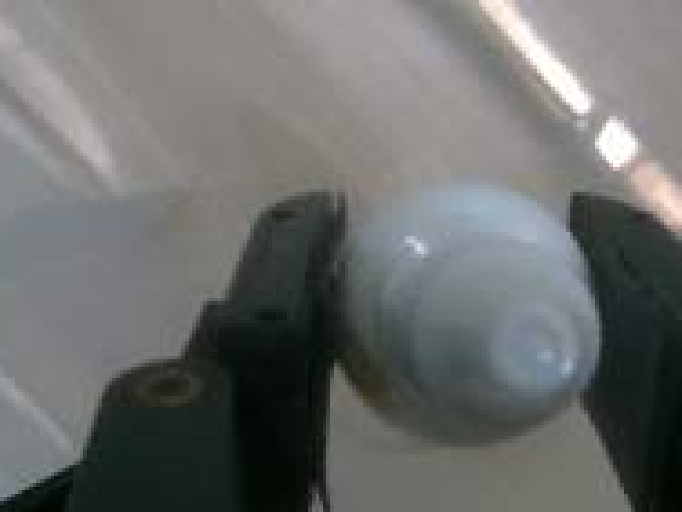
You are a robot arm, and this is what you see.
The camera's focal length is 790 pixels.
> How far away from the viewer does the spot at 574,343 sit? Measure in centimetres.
About 7.4 centimetres.
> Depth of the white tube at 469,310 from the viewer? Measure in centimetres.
It's roughly 7.6 centimetres from the lens.
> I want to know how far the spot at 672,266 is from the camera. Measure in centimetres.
Roughly 8.4 centimetres.
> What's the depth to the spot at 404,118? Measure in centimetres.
It's 19.0 centimetres away.
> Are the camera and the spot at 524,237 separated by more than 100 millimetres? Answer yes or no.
no
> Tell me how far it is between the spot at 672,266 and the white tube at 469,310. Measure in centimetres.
Looks like 2.5 centimetres.
